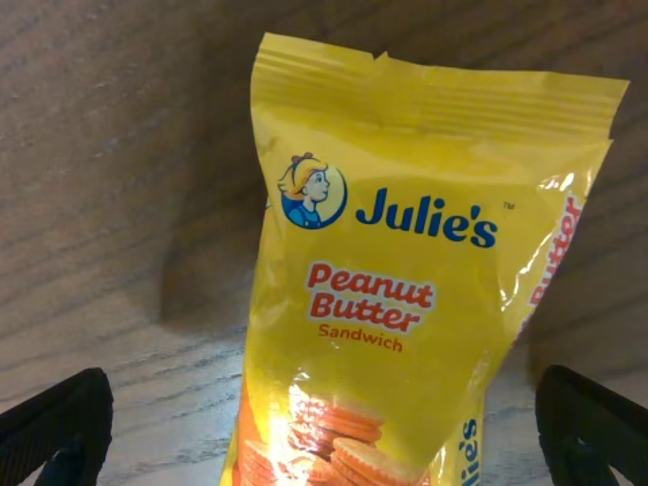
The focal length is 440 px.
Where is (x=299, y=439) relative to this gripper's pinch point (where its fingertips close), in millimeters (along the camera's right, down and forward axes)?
(-4, 5, -8)

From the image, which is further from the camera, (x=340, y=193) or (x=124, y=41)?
(x=124, y=41)

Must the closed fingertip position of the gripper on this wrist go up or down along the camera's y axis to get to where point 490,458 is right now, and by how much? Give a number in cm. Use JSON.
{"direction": "down", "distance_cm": 1.7}

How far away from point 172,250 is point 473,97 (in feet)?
0.251

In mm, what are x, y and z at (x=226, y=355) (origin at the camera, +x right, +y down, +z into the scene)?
(-25, 29, 112)

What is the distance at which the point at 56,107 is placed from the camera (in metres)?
0.106

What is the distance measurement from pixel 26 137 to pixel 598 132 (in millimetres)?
128

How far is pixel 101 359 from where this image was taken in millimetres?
118

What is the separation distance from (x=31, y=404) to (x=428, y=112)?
8.9cm

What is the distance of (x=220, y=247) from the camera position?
0.106 m

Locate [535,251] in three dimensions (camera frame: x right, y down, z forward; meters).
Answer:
(0.036, 0.002, 0.076)

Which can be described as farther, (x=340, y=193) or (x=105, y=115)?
(x=105, y=115)

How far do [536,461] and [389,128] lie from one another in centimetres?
8.5

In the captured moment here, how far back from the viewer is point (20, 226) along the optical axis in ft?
0.374

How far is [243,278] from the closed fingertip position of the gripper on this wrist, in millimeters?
34

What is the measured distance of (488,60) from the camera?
8.8 cm

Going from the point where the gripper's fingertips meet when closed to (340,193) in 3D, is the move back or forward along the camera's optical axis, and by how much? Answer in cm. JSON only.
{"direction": "back", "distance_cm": 1.7}

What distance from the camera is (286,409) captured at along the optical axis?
87 mm

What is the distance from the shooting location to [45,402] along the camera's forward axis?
76 mm

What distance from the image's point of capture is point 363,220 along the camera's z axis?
0.255ft

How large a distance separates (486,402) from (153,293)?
0.086 meters

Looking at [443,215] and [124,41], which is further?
[124,41]

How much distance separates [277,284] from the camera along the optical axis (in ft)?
0.274

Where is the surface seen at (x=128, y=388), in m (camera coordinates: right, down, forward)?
(-0.053, 0.040, 0.119)
